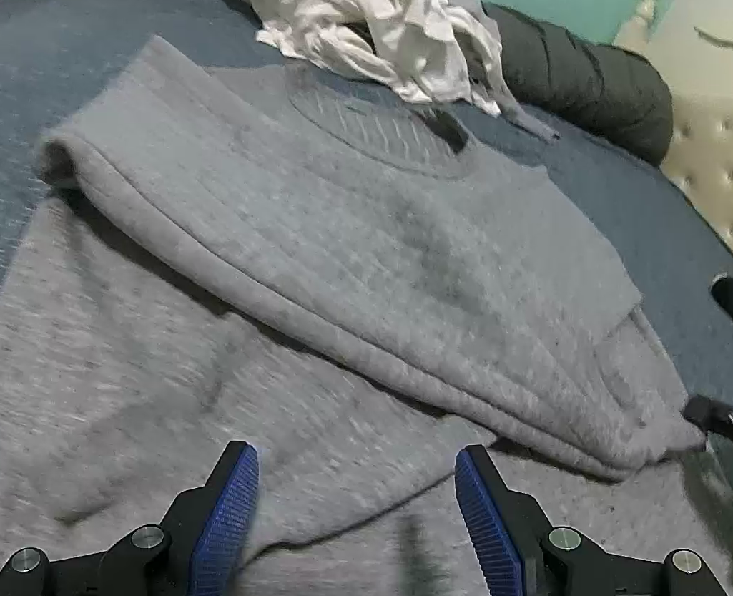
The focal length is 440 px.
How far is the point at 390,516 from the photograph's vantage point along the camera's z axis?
152 mm

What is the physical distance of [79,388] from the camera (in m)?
0.133

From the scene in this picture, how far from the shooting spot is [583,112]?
33.49 inches

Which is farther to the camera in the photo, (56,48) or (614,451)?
(56,48)

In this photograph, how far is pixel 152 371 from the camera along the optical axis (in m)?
0.153

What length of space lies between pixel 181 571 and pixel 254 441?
0.089 m

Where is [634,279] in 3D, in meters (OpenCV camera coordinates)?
(0.300, -0.026, 0.430)

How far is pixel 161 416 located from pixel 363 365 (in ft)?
0.286

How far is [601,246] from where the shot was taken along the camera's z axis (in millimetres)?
398

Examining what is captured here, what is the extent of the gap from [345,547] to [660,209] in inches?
34.01

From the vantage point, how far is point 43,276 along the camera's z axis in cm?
15.0

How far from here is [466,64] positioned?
1.977 ft

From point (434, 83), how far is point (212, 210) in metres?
0.482

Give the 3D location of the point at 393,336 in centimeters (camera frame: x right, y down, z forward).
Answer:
(1.2, 1.7, 19.6)

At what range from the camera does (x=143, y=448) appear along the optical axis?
13.0 centimetres

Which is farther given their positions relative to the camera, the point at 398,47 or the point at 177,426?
the point at 398,47

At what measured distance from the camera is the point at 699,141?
820 mm

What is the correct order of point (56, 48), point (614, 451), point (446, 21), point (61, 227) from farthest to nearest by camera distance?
point (446, 21) → point (56, 48) → point (614, 451) → point (61, 227)

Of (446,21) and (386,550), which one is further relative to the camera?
(446,21)

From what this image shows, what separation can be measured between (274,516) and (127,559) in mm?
79

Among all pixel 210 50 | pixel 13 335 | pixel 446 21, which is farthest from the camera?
pixel 446 21

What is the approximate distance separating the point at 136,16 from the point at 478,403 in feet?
2.038

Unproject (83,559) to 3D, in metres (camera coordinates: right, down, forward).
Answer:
(-0.056, 0.050, 0.062)
